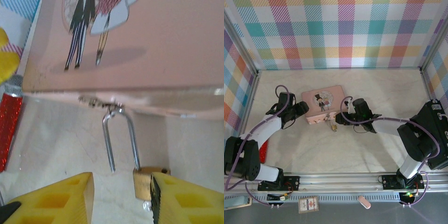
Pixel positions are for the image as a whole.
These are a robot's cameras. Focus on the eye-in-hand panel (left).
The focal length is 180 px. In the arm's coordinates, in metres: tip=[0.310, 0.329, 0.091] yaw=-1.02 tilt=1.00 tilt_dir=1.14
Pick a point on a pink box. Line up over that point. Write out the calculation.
Pink box: pixel (181, 42)
Going straight down, the gripper lands at: (184, 177)
Gap right in the picture ~ 0.044 m
Gap up in the picture ~ 0.056 m
Picture right, in the arm's axes = (cos(yaw), sin(yaw)) = (cos(-1.02), sin(-1.02)) = (0.523, -0.852)
Picture up, in the arm's axes = (-sin(yaw), cos(yaw)) = (0.852, 0.523)
Move = gap right * picture right + gap up * picture up = 0.044 * (0.523, -0.852) + 0.056 * (0.852, 0.523) = (0.071, -0.008) m
New position = tip + move = (0.310, 0.329) + (0.071, -0.008) = (0.381, 0.321) m
Length of the move = sqrt(0.071**2 + (-0.008)**2) = 0.071 m
Lined up before the move (within 0.02 m)? 0.071 >= 0.02, so no
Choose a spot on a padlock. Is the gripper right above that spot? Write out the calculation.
Padlock: pixel (143, 181)
Going straight down, the gripper lands at: (184, 177)
Gap right in the picture ~ -0.023 m
Gap up in the picture ~ -0.003 m
Picture right, in the arm's axes = (cos(yaw), sin(yaw)) = (cos(-1.02), sin(-1.02)) = (0.523, -0.852)
Picture up, in the arm's axes = (-sin(yaw), cos(yaw)) = (0.852, 0.523)
Move = gap right * picture right + gap up * picture up = -0.023 * (0.523, -0.852) + (-0.003) * (0.852, 0.523) = (-0.015, 0.018) m
New position = tip + move = (0.310, 0.329) + (-0.015, 0.018) = (0.295, 0.347) m
Length of the move = sqrt((-0.015)**2 + 0.018**2) = 0.023 m
Lined up (within 0.02 m)? 0.023 >= 0.02, so no
